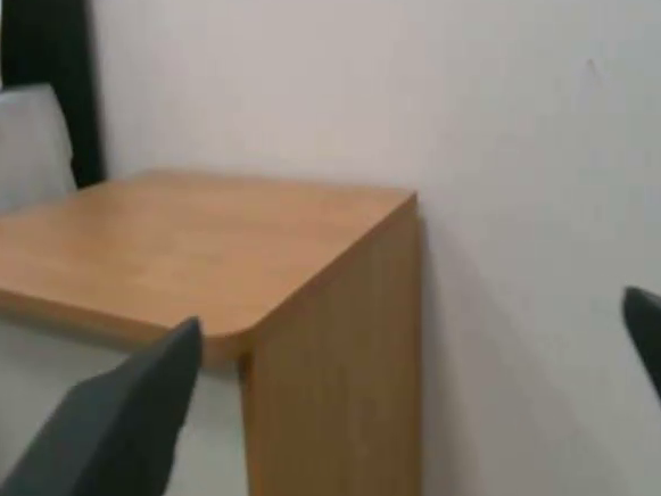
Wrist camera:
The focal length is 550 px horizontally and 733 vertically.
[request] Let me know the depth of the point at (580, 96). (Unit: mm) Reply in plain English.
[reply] Close to 536mm.
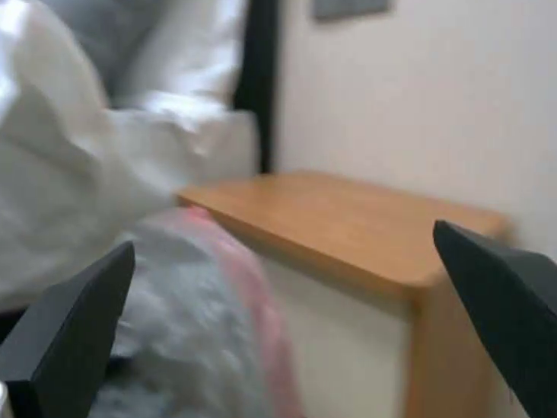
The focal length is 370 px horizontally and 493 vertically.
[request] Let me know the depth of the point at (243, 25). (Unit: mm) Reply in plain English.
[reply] Close to 781mm.
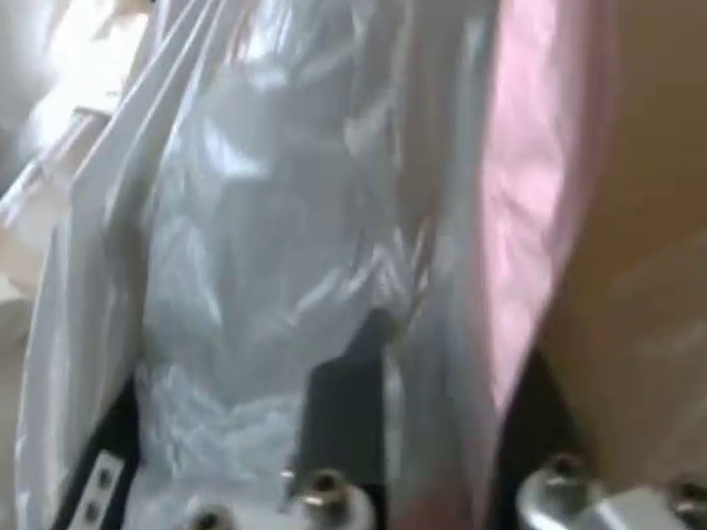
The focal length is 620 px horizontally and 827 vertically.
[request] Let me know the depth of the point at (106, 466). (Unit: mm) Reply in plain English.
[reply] Close to 205mm.
